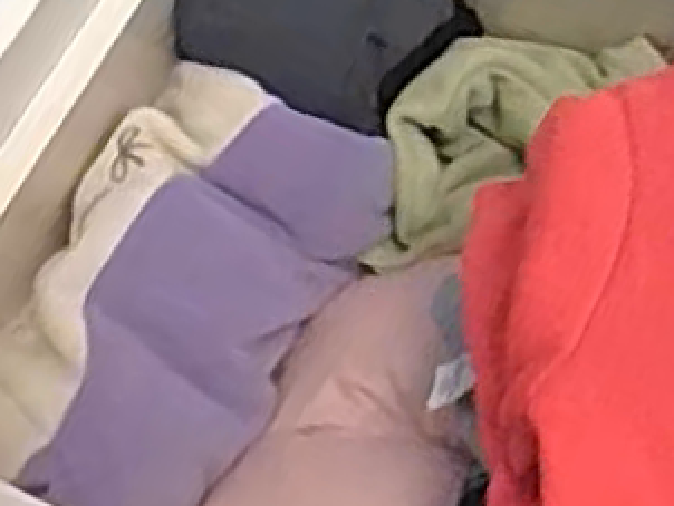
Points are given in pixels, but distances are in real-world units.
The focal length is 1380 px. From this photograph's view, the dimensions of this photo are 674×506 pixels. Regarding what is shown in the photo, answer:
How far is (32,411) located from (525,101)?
0.320 meters

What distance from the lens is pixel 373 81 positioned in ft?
2.458

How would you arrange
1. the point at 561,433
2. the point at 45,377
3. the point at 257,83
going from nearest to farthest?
the point at 561,433 < the point at 45,377 < the point at 257,83

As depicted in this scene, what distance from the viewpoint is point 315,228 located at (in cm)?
73.6

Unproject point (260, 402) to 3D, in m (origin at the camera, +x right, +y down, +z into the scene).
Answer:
(-0.038, 0.074, 0.699)

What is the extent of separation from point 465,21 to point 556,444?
16.33 inches

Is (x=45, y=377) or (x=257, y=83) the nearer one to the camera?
(x=45, y=377)

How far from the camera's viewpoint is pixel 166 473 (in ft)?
2.211

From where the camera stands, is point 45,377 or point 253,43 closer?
point 45,377

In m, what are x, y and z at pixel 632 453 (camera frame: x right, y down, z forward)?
(0.099, 0.068, 0.463)

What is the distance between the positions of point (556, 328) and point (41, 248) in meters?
0.331

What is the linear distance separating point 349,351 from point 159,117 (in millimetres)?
162

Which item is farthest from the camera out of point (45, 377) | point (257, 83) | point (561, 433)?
point (257, 83)

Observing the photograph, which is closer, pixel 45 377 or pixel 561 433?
pixel 561 433

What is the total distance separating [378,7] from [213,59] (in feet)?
0.313

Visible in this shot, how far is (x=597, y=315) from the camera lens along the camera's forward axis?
19.25 inches

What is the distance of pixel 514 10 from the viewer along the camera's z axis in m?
0.849

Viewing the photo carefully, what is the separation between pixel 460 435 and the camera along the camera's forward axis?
66.2cm

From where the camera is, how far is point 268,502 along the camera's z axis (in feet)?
2.189

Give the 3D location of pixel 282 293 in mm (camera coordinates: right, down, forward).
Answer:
(-28, 20, 716)

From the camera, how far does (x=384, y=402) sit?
0.689 meters

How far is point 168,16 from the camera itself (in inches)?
30.64

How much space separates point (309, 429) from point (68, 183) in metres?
0.181
